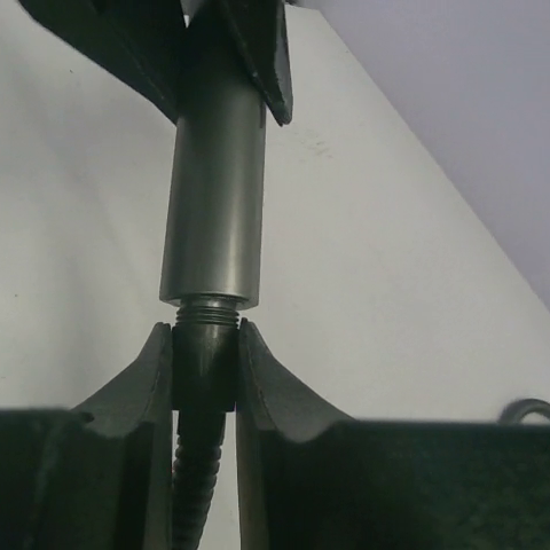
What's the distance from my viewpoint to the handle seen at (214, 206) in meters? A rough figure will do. 0.14
